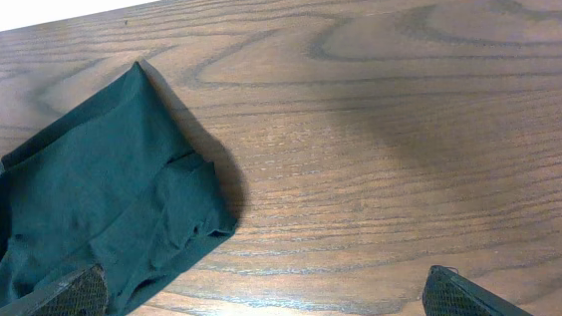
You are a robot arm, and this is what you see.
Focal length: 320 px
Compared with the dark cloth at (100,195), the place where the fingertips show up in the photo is lower.
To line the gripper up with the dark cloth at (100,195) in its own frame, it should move 16.4 centimetres left and 8.2 centimetres down.
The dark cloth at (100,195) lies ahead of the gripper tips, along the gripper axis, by 20.8 centimetres.
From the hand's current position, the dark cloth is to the left.
